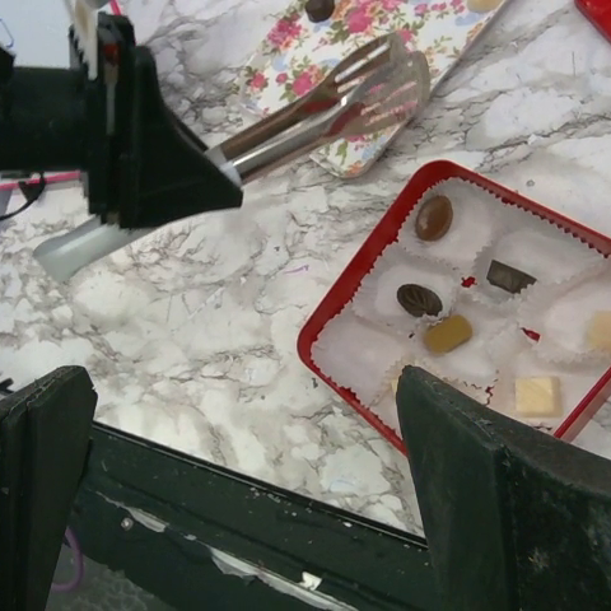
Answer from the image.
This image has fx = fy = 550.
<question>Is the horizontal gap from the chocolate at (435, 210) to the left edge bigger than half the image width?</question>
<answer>yes</answer>
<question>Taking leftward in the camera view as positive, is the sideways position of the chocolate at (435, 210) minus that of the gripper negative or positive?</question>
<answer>negative</answer>
